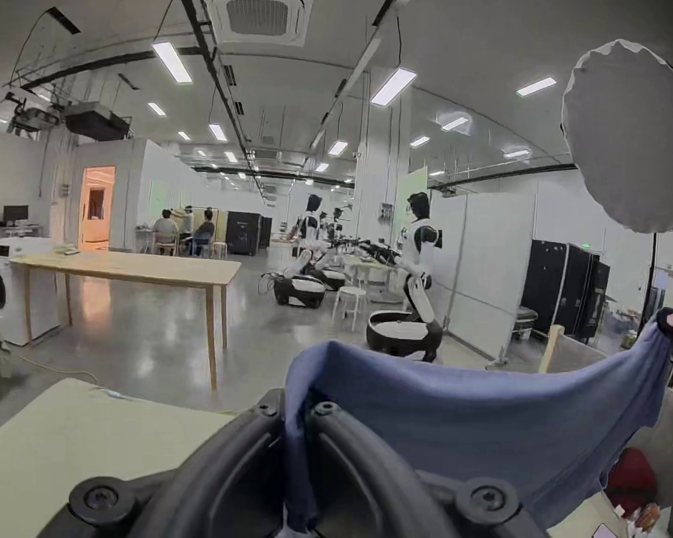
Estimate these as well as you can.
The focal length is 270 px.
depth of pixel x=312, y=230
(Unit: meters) 3.449 meters
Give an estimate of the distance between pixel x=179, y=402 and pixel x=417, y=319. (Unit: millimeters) 2133 millimeters
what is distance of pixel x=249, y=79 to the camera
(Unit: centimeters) 568.3 centimeters
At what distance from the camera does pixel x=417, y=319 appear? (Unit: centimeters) 250.1 centimeters
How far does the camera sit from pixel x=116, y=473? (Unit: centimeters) 34.9 centimeters
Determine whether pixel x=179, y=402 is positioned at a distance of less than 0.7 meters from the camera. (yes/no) No
